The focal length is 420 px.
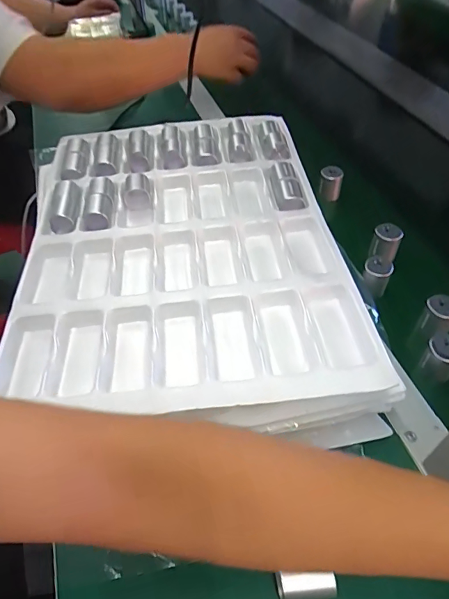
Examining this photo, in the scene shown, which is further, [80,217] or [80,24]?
[80,24]

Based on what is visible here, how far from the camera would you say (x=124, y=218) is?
50.5 cm

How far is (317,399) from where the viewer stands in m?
0.316

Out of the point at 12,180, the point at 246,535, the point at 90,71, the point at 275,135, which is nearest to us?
the point at 246,535

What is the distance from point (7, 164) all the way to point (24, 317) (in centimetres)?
80.8

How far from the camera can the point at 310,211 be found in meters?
0.477

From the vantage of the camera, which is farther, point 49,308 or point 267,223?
point 267,223

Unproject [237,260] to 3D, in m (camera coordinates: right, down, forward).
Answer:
(0.013, -0.038, 0.431)

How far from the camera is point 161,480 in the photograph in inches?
7.96

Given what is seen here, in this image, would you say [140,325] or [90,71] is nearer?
[140,325]

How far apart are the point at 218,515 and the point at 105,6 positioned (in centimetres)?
121.1

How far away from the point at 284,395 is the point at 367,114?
1.487 metres

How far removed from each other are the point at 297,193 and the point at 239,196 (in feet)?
0.301

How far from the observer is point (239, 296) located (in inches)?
15.39

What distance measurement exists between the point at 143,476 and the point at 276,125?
0.520 metres

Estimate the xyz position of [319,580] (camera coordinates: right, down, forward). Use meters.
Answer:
(0.065, 0.191, 0.279)

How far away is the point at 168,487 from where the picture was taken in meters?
0.203

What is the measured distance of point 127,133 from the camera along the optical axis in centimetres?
59.3

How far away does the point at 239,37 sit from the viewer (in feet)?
2.335

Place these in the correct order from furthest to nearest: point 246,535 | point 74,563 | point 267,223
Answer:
1. point 267,223
2. point 74,563
3. point 246,535

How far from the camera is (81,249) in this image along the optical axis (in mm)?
457

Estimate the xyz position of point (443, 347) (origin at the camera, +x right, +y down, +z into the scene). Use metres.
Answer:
(0.199, 0.044, 0.397)
